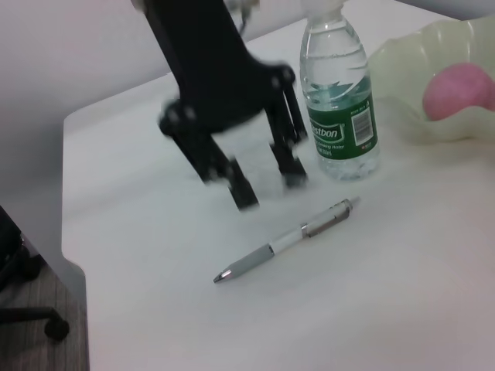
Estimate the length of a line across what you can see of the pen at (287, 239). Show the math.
Physical span: about 13.8 cm
Opposite edges: (213, 281), (352, 204)
Span in the image = sqrt((352 - 213)^2 + (281 - 204)^2) = 159 px
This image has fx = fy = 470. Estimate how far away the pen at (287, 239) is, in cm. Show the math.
Depth = focal length * physical span / span in the image = 470 * 13.8 / 159 = 40.8 cm
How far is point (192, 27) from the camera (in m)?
0.314
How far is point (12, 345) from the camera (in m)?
1.515
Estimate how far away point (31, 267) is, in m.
1.769
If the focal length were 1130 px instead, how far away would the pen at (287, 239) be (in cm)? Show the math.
Depth = focal length * physical span / span in the image = 1130 * 13.8 / 159 = 98.1 cm
